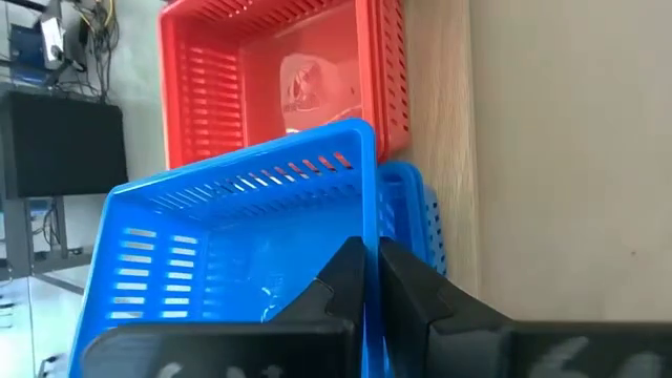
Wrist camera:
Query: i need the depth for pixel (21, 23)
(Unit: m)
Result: 2.39 meters
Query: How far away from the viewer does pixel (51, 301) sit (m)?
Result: 2.73 meters
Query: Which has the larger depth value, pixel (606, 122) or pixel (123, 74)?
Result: pixel (123, 74)
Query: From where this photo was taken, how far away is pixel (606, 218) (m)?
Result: 0.19 meters
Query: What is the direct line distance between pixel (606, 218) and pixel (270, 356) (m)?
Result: 0.23 meters
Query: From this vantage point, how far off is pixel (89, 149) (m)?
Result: 2.03 meters
